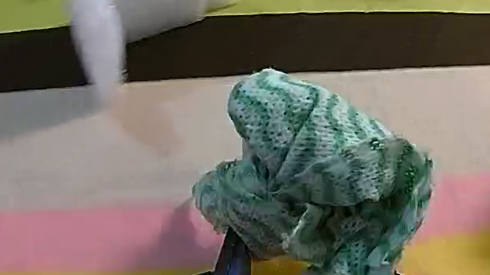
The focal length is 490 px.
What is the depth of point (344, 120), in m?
0.108
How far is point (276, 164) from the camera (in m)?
0.106
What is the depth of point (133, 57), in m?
0.201
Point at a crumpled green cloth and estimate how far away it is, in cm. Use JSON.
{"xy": [318, 178], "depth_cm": 10.1}
